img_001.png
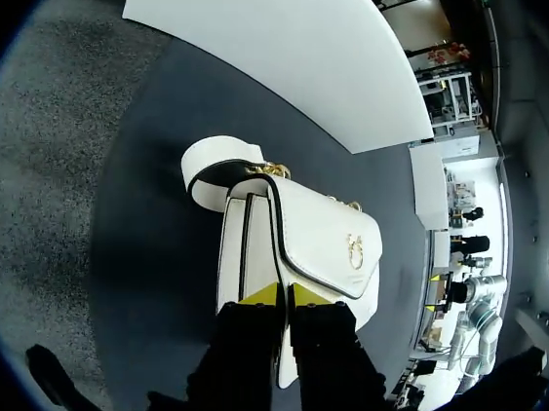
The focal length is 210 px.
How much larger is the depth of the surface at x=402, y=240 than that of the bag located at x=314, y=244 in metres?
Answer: 0.401
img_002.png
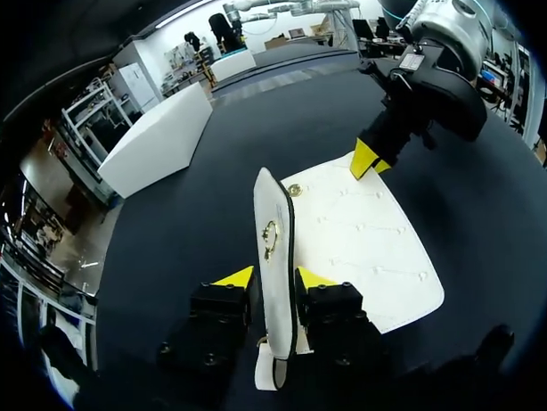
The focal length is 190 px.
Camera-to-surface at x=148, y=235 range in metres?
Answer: 0.342
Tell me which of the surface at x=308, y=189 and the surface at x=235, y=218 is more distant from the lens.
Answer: surface at x=235, y=218
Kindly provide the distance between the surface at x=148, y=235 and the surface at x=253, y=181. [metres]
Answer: 0.261
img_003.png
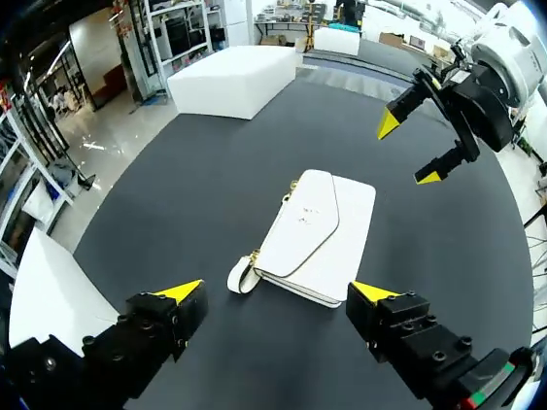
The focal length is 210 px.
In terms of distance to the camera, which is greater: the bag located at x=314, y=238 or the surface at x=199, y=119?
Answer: surface at x=199, y=119
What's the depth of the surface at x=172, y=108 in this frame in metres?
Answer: 2.556
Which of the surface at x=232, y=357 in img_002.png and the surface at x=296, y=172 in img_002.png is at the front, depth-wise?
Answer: surface at x=232, y=357 in img_002.png
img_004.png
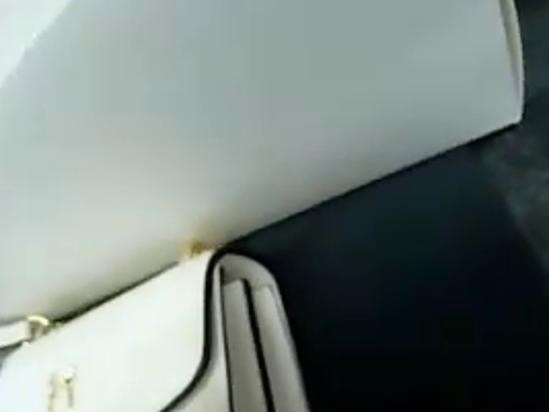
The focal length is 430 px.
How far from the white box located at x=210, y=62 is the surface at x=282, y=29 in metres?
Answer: 0.021
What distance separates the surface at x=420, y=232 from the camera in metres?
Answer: 0.175
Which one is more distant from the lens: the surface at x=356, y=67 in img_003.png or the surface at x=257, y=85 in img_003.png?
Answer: surface at x=356, y=67 in img_003.png
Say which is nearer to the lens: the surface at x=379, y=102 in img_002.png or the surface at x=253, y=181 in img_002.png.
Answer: surface at x=253, y=181 in img_002.png
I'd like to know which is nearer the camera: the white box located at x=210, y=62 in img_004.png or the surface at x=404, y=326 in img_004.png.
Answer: white box located at x=210, y=62 in img_004.png
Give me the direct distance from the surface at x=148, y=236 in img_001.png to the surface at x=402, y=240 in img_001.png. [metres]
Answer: 0.622
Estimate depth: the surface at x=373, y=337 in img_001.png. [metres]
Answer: 0.362
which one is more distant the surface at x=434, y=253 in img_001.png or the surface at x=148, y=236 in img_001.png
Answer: surface at x=434, y=253 in img_001.png
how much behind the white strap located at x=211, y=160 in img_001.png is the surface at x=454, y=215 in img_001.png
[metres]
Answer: 3.532
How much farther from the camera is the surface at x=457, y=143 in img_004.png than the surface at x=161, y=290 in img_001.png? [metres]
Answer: 0.046
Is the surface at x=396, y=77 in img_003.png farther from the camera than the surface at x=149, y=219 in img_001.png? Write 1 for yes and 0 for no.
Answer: 1
